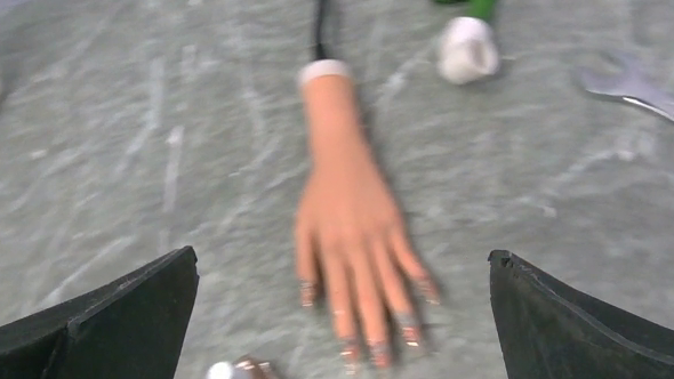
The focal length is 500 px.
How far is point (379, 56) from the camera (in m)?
0.485
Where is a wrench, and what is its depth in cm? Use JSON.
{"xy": [625, 87], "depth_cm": 40.0}
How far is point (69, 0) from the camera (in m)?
0.668
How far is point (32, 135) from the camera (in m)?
0.570
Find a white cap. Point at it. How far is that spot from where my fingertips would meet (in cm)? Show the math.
Where the fingertips would meet: at (338, 259), depth ~ 14.9 cm
White cap: at (467, 62), depth ~ 40.8 cm
Ahead = object depth - fingertip depth = 40.8 - 14.9 = 25.9 cm
Right of the fingertips ~ 9.7 cm
Down from the fingertips ~ -12.9 cm
Total distance = sqrt(ahead**2 + right**2 + down**2) = sqrt(25.9**2 + 9.7**2 + (-12.9)**2) = 30.5 cm
